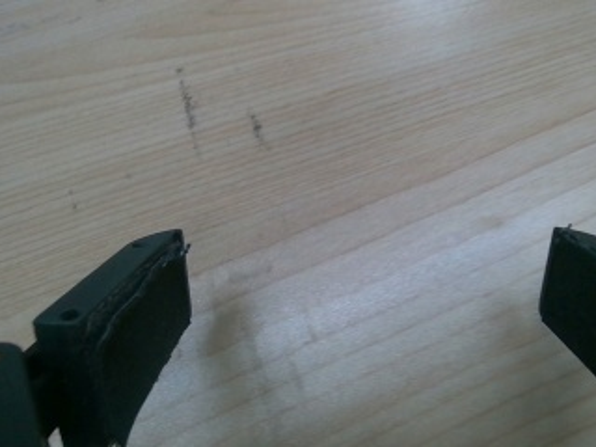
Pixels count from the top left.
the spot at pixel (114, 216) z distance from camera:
13.1 centimeters
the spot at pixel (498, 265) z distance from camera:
10.9 centimeters
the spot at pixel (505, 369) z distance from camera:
9.8 centimeters
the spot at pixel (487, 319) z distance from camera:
10.4 centimeters
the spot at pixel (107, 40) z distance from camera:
16.5 centimeters
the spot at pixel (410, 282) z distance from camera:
11.1 centimeters
